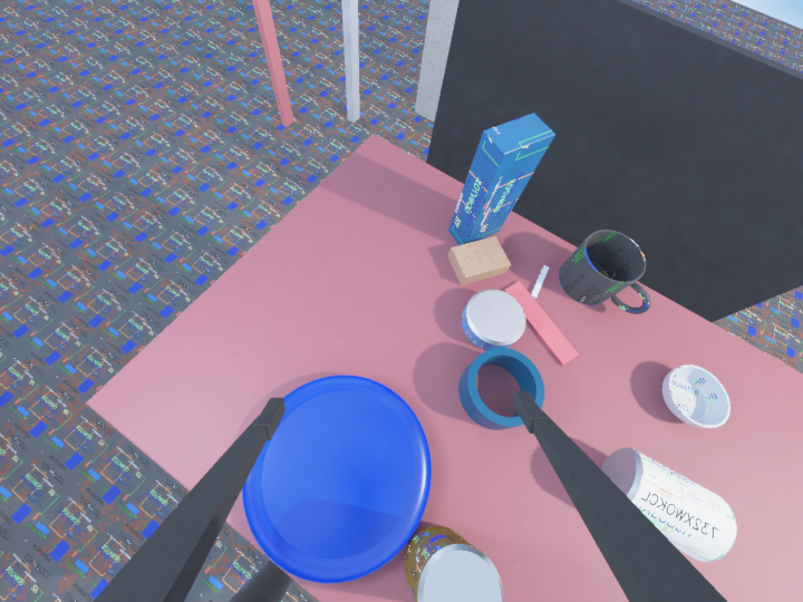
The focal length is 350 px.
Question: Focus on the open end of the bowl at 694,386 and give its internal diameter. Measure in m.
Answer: 0.077 metres

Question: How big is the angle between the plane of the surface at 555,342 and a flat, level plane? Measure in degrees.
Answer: 1 degree

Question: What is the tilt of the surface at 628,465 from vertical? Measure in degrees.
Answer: 0 degrees

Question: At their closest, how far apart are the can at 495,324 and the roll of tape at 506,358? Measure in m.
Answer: 0.008 metres

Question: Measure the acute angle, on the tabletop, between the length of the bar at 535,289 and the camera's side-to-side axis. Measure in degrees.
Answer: 61 degrees

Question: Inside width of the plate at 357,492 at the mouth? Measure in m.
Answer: 0.212 metres

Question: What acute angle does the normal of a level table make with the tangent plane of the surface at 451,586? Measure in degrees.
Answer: 90 degrees

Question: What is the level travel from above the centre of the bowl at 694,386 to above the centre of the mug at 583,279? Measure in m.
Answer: 0.209 metres

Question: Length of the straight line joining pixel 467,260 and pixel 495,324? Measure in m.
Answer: 0.110 metres

